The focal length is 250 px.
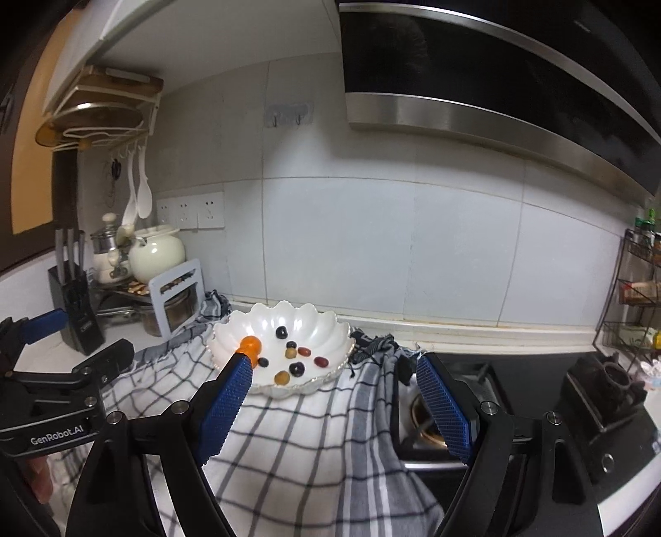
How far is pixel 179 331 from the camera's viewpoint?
51.9 centimetres

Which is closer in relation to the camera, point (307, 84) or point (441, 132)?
point (441, 132)

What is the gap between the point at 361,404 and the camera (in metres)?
0.381

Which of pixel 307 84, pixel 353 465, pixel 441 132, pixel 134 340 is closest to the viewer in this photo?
pixel 353 465

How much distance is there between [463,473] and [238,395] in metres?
0.339

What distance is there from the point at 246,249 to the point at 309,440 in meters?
0.454

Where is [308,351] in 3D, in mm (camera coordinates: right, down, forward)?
(-53, 138, 505)

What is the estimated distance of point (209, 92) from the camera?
45.7cm

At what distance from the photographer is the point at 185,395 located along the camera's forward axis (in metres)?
0.373

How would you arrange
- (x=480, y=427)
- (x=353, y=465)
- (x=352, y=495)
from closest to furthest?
(x=480, y=427) < (x=352, y=495) < (x=353, y=465)

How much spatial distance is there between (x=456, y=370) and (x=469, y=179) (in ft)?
1.262

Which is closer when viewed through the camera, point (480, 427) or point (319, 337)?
point (480, 427)

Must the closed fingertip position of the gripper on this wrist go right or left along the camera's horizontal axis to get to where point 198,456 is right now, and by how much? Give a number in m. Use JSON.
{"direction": "left", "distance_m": 0.044}

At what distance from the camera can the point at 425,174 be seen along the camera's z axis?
465mm

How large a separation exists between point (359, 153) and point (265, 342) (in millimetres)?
452

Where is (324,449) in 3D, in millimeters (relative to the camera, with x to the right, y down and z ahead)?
(-14, 236, 307)

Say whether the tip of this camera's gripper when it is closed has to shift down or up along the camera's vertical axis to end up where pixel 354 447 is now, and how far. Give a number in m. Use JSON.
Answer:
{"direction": "down", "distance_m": 0.190}

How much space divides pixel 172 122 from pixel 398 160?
62.1 centimetres

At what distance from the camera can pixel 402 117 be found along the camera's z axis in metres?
0.350

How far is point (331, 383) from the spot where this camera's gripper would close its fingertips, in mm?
345

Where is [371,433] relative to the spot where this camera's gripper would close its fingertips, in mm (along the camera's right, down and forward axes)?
(52, 179, 191)

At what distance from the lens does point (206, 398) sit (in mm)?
79

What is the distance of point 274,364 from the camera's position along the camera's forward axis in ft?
1.556

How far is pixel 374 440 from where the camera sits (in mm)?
303

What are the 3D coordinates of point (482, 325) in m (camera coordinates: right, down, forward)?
(0.371, 0.105, 0.555)

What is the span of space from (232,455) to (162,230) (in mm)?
501

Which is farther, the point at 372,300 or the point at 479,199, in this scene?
the point at 372,300
